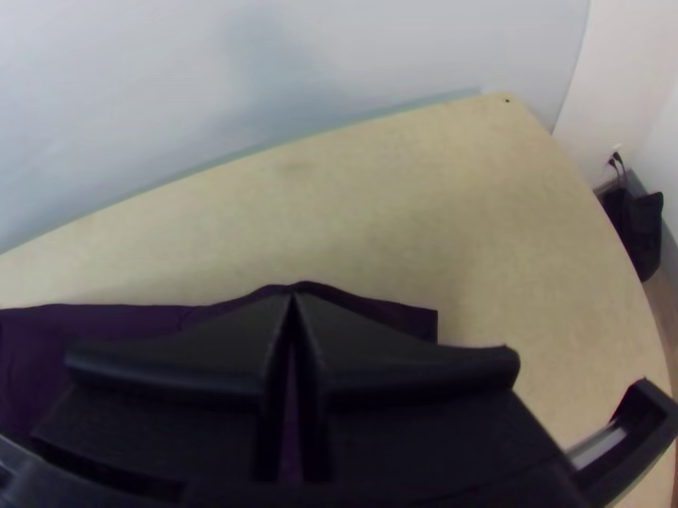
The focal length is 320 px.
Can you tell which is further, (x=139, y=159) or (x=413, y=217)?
(x=139, y=159)

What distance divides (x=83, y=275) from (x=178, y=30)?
0.312 metres

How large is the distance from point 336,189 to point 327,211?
2.7 cm

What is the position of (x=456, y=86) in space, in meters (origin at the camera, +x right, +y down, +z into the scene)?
(0.184, -0.242, 0.414)

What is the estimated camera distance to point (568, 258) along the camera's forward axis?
0.825 ft

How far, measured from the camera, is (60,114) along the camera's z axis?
252 mm

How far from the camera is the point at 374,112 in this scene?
1.369ft

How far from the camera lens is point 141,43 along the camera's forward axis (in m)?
0.234

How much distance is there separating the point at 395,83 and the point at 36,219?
606 millimetres

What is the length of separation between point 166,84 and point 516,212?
1.296 feet

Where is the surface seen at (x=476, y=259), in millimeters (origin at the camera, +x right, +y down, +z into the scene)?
(121, 7, 267)

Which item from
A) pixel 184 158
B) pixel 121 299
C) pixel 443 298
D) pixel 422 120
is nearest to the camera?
pixel 443 298

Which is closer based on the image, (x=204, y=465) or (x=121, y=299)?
(x=204, y=465)

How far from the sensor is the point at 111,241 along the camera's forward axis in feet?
1.066

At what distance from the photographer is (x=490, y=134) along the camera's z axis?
1.064ft

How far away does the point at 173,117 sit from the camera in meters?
0.327

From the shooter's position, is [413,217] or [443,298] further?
[413,217]

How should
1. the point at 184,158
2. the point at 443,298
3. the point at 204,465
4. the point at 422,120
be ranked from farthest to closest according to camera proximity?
1. the point at 184,158
2. the point at 422,120
3. the point at 443,298
4. the point at 204,465

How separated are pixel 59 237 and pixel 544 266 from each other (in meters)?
0.600

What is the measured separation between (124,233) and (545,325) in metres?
0.452

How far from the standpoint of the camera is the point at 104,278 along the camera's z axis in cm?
30.3

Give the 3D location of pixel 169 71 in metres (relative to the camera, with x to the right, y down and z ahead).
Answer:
(-0.180, -0.197, 0.274)

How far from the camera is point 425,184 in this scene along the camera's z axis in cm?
30.6
